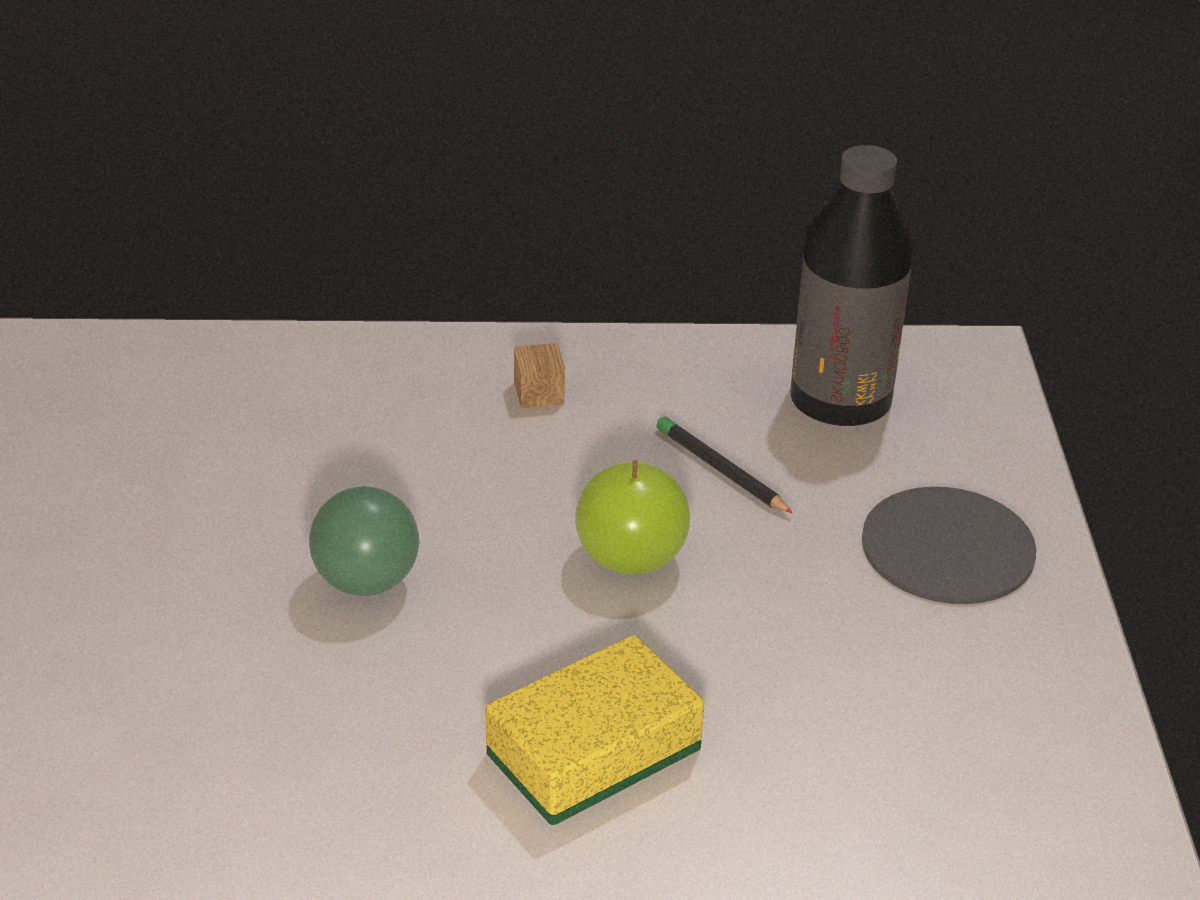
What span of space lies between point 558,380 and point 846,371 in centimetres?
16.7

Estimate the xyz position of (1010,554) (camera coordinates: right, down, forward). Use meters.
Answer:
(0.221, 0.056, 1.070)

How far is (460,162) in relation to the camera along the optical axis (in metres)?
2.837

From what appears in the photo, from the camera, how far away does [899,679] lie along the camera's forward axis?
0.998 meters

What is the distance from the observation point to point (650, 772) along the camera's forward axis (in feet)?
3.083

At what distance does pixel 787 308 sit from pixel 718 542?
150.8 cm

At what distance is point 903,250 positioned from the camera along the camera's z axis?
3.621ft

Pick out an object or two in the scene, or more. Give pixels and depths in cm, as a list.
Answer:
- ball [364,541]: 100.1 cm
- sponge [593,728]: 92.0 cm

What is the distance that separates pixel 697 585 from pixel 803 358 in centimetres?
17.5

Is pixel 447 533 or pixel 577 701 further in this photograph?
pixel 447 533

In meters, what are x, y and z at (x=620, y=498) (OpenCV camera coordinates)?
(0.011, 0.025, 1.023)

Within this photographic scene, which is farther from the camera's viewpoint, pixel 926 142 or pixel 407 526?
pixel 926 142

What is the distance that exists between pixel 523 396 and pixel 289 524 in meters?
0.166

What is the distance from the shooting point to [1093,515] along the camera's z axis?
2.239 metres

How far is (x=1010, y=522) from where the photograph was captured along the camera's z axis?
109.1 cm

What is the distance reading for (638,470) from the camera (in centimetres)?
103.7

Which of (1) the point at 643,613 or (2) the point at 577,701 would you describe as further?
(1) the point at 643,613

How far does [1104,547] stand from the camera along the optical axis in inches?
86.43
